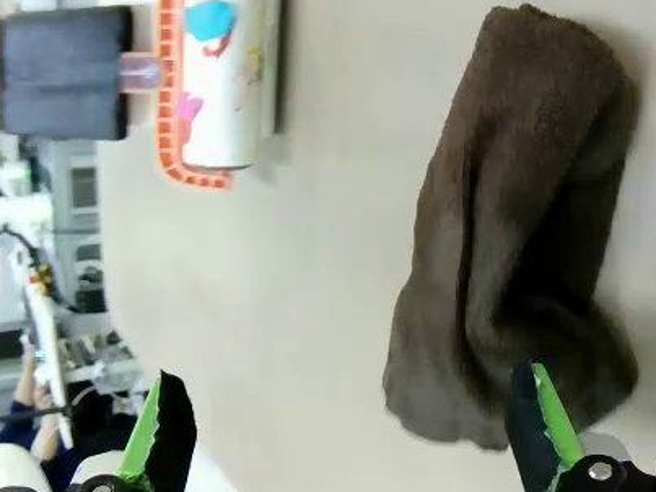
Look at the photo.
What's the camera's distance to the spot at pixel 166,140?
0.352 m.
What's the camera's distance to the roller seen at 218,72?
0.319 m.
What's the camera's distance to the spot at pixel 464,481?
0.273 m.
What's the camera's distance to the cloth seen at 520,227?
0.161 m.
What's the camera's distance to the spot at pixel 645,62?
0.172 m.
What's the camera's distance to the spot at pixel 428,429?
0.215 m.
